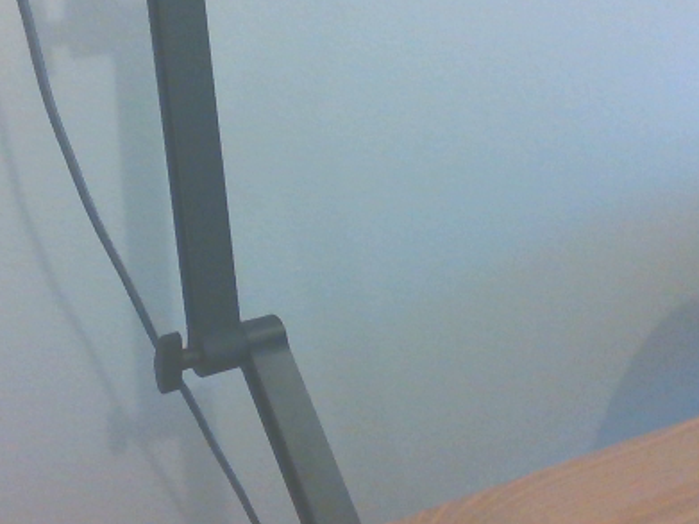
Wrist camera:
| sensor-to-point (633,2) distance | 89.4 cm |
| sensor-to-point (508,328) distance | 98.3 cm |
| sensor-to-point (126,455) distance | 83.2 cm |
| sensor-to-point (331,174) distance | 82.4 cm |
